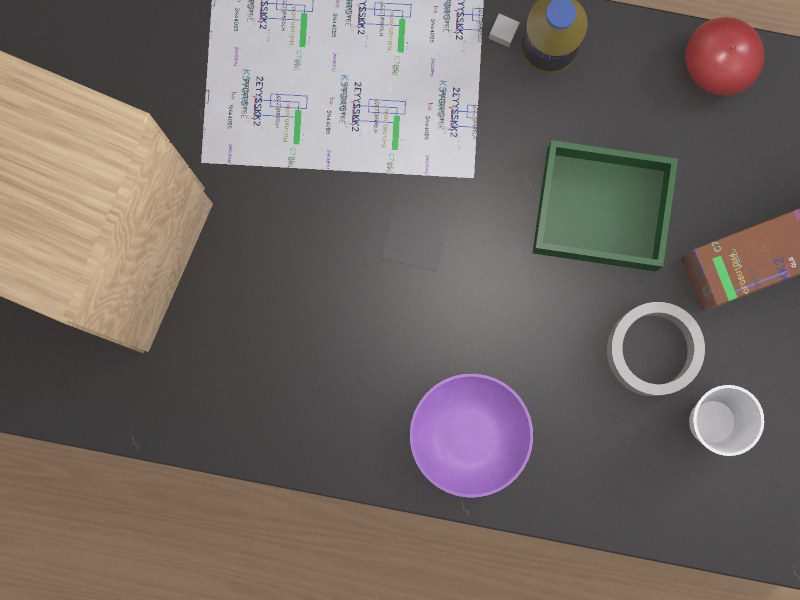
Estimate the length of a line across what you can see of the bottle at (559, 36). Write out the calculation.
Actual span ≈ 5.9 cm
Opposite edges: (526, 25), (580, 43)
Span in pixels = √((580 - 526)² + (43 - 25)²) = 57 px
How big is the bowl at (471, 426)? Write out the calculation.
Actual span ≈ 12.9 cm
Opposite edges: (471, 374), (471, 496)
Span in pixels = 496 - 374 = 122 px
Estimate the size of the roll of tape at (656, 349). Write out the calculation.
Actual span ≈ 10.2 cm
Opposite edges: (607, 349), (704, 349)
Span in pixels = 704 - 607 = 97 px
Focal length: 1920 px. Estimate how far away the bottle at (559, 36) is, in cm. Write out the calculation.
Distance from the camera = focal length × actual span / span in pixels = 1920 × 5.9 / 57 = 198.7 cm
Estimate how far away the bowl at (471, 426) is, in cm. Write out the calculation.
Distance from the camera = focal length × actual span / span in pixels = 1920 × 12.9 / 122 = 203.0 cm
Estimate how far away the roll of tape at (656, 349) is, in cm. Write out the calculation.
Distance from the camera = focal length × actual span / span in pixels = 1920 × 10.2 / 97 = 201.9 cm
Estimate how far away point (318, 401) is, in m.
2.067
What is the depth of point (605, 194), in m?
2.081
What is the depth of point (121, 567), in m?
2.857
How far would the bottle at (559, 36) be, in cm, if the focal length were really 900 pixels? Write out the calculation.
Distance from the camera = focal length × actual span / span in pixels = 900 × 5.9 / 57 = 93.2 cm
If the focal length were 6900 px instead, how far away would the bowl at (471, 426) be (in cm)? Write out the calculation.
Distance from the camera = focal length × actual span / span in pixels = 6900 × 12.9 / 122 = 729.6 cm
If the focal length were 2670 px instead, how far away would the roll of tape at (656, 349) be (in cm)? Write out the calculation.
Distance from the camera = focal length × actual span / span in pixels = 2670 × 10.2 / 97 = 280.8 cm
